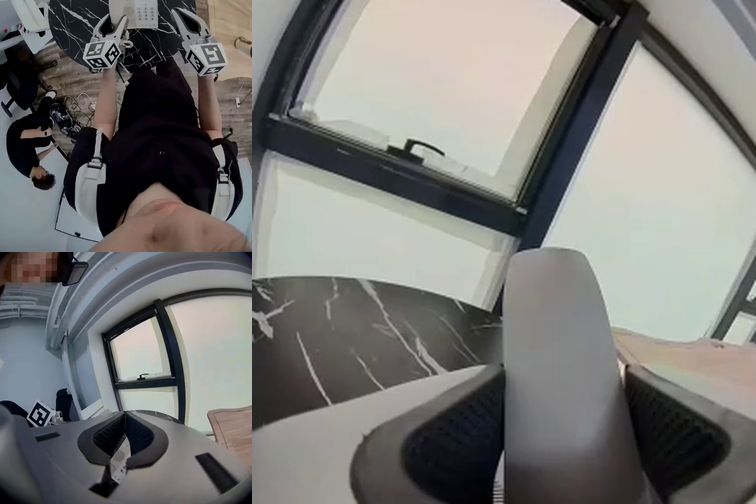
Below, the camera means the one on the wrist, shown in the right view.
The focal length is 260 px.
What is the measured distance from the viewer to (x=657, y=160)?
951mm

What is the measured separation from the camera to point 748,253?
4.202 feet

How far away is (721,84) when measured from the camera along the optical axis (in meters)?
0.731

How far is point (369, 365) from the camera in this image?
1.156 ft

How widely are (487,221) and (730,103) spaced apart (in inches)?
48.13

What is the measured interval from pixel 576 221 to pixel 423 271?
1.950 feet

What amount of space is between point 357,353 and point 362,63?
0.802m

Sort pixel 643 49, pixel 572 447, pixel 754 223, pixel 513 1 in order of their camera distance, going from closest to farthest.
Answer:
pixel 572 447 → pixel 513 1 → pixel 643 49 → pixel 754 223

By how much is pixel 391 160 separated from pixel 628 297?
1140 mm

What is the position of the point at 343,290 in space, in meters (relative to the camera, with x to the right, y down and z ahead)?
(-0.305, 0.074, 0.481)

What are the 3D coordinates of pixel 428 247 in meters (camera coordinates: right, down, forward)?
(-0.257, -0.014, 0.904)

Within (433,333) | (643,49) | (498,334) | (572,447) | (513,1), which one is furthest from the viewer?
(643,49)

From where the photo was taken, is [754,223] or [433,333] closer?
[433,333]

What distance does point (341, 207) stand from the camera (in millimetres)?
800

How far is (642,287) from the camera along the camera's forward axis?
3.835ft

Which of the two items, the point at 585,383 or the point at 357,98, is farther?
the point at 357,98

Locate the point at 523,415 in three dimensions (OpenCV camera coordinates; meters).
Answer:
(0.005, 0.061, 0.089)

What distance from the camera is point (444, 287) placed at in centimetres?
96.9

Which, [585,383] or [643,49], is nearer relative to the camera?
[585,383]

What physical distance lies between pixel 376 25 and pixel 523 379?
0.997m

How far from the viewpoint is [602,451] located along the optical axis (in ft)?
0.244

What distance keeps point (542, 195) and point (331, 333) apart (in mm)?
664

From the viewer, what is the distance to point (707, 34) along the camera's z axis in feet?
1.779
